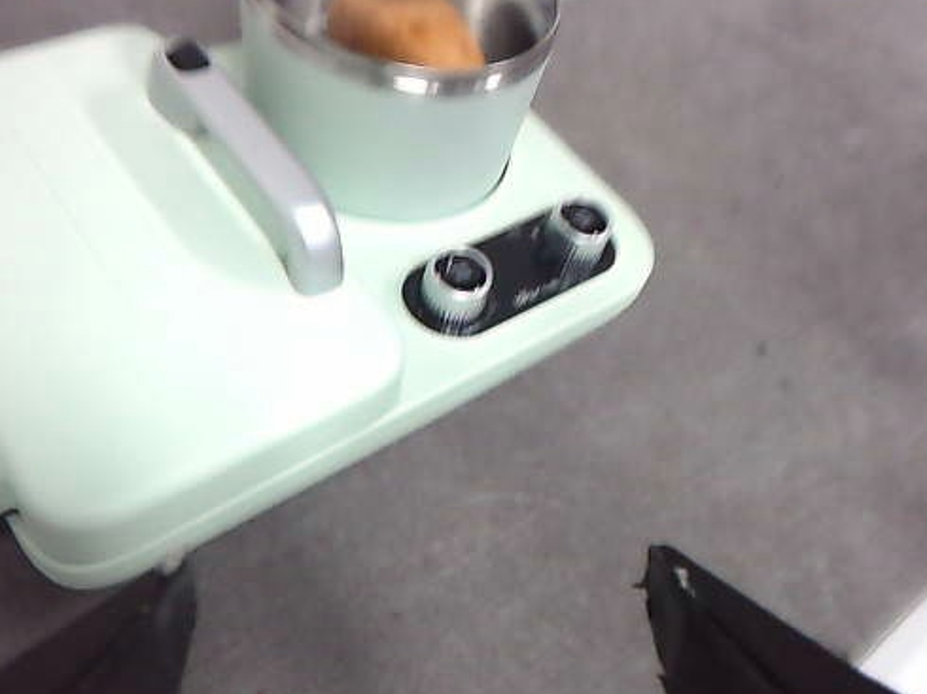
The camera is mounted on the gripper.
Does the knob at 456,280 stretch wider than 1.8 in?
nope
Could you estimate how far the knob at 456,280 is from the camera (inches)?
Depth: 16.4 in.
